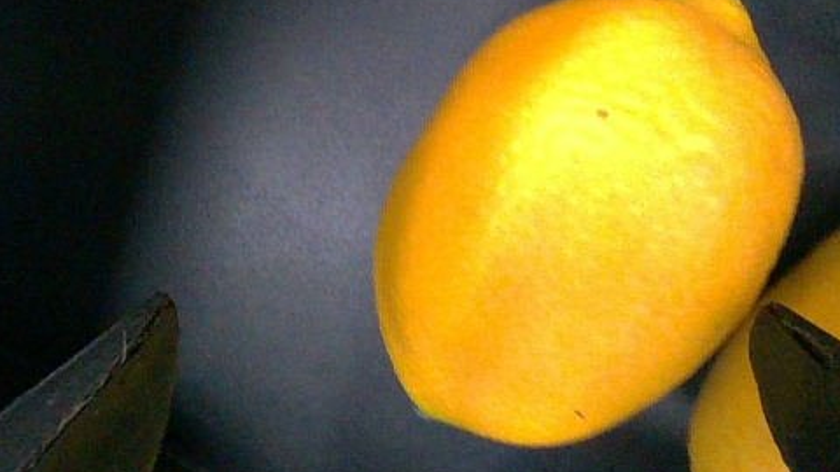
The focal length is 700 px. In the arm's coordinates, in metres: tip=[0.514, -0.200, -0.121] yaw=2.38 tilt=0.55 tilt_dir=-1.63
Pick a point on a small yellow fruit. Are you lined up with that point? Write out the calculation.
Small yellow fruit: pixel (590, 201)
Where the gripper would land: (470, 313)
Offset right in the image ≈ 0.016 m
Offset up in the image ≈ 0.018 m
Image right, in the arm's axes = (cos(yaw), sin(yaw)) = (cos(2.38), sin(2.38)) = (-0.724, 0.690)
Image up, in the arm's axes = (-sin(yaw), cos(yaw)) = (-0.690, -0.724)
Move = offset right × image right + offset up × image up = 0.016 × (-0.724, 0.690) + 0.018 × (-0.690, -0.724) = (-0.024, -0.002) m
Goal = tip + move = (0.514, -0.200) + (-0.024, -0.002) = (0.490, -0.202) m
Distance to move = √((-0.024)² + (-0.002)²) = 0.024 m
Lined up (within 0.02 m)? 0.024 ≥ 0.02, so no
